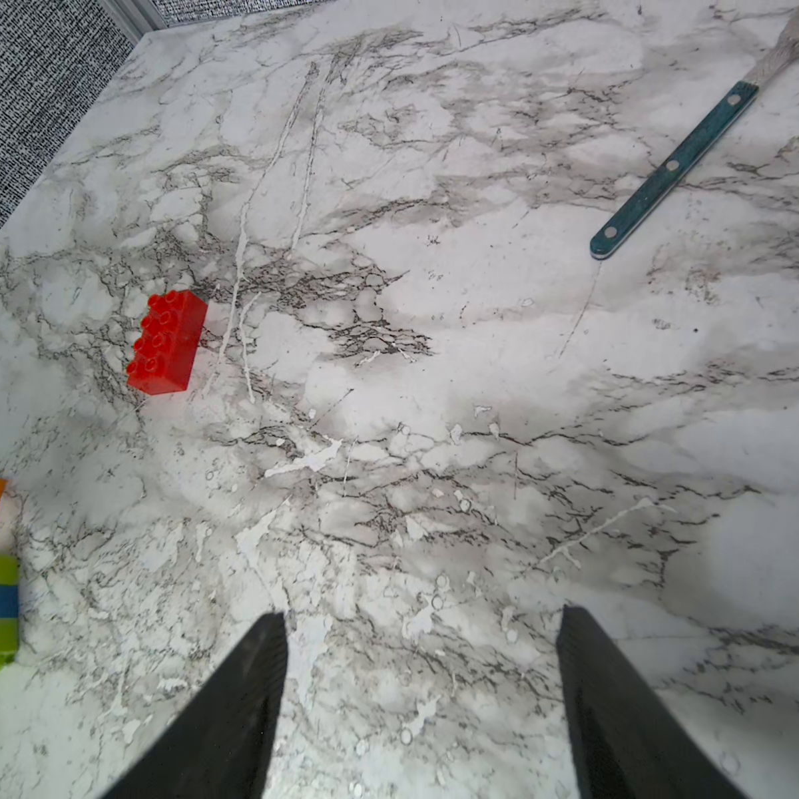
- Do you need to move left to be aligned with the red brick at column 165, row 341?
- Yep
- Measured only along the gripper's pointing direction, how far away from the fingertips is the red brick at column 165, row 341? (in cm)
- 21.0 cm
